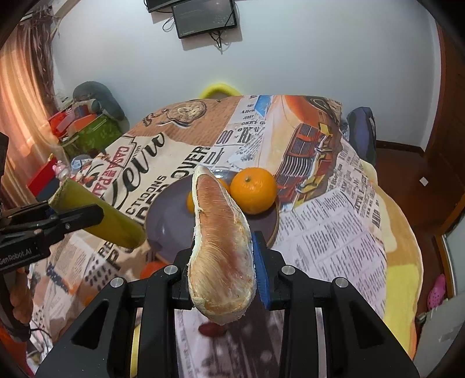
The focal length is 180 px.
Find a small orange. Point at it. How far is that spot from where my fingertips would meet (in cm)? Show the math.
Where the fingertips would meet: at (228, 242), depth ≈ 12.9 cm
Small orange: at (254, 189), depth ≈ 22.9 cm
Ahead = object depth − fingertip depth = 22.9 − 12.9 = 10.0 cm
Right of the fingertips ≈ 3.4 cm
Down from the fingertips ≈ -4.0 cm
Distance = √(ahead² + right² + down²) = √(10.0² + 3.4² + (-4.0)²) = 11.3 cm
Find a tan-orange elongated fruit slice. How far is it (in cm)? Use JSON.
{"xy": [221, 271], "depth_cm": 7.6}
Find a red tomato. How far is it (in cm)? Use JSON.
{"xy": [147, 269], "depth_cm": 17.6}
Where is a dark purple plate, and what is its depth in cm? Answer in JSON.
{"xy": [170, 225], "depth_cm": 25.6}
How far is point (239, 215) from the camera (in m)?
0.118
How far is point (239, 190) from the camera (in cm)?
23.6
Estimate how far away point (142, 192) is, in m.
0.333
